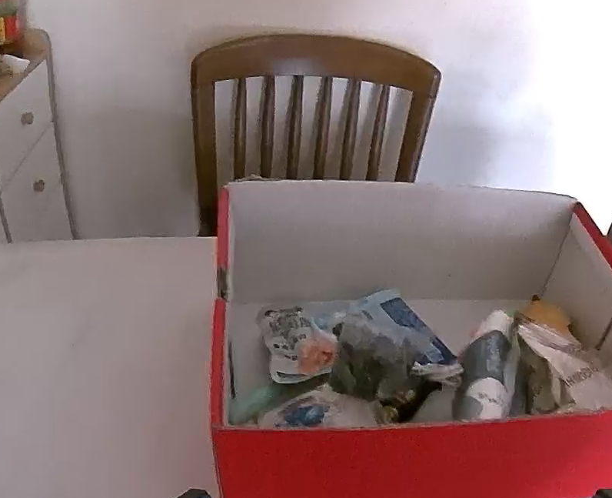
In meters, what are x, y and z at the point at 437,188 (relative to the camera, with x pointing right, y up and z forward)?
(0.096, 0.046, 0.418)

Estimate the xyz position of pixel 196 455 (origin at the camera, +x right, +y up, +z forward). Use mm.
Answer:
(-73, -128, 348)

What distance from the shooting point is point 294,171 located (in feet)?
3.825

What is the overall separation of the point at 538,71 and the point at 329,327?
0.908m

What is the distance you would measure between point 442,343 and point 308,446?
0.204m

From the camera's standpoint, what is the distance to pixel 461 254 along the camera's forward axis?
0.453 m

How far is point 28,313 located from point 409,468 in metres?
0.345

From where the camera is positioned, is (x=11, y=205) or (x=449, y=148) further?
(x=449, y=148)

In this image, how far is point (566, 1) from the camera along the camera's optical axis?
3.269ft

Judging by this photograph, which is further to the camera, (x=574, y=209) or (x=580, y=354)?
(x=574, y=209)

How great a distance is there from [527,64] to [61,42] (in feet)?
3.020

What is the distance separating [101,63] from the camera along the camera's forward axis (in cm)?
104.0

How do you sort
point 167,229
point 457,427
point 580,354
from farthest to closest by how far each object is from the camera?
1. point 167,229
2. point 580,354
3. point 457,427

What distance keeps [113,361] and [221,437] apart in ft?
0.665

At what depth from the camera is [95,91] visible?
1073 millimetres

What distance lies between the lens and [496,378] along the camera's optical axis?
31.0cm

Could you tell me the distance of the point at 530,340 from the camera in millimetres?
337

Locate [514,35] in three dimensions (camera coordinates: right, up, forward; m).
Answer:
(0.393, 0.441, 1.047)

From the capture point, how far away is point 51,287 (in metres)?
0.474

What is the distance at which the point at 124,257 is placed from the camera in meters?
0.511

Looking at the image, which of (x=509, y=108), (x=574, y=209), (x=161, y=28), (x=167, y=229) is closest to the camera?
(x=574, y=209)

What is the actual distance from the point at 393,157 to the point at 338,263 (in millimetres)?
734
